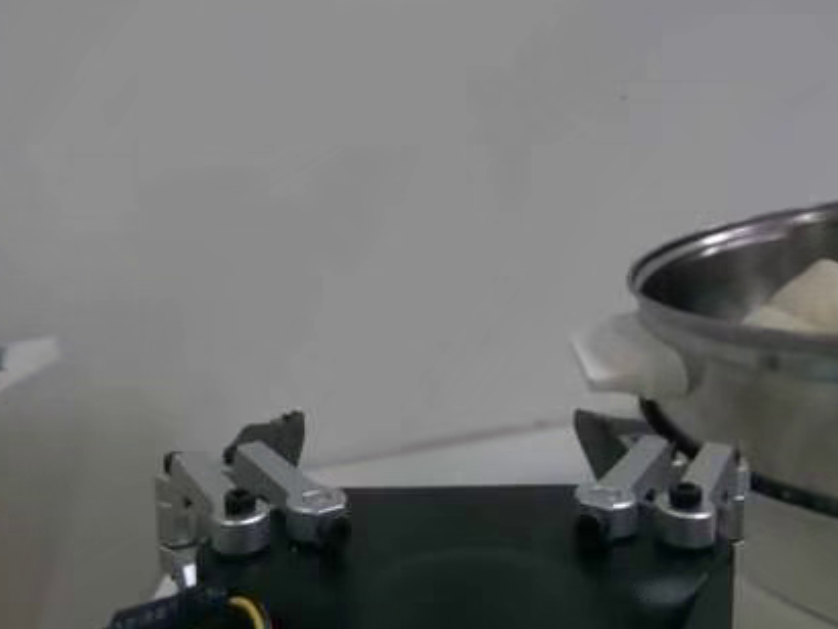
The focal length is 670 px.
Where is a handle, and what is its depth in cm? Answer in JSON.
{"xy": [630, 364], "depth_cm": 32.2}
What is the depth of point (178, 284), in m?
0.701
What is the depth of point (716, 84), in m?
0.649
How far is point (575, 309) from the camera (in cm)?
69.6
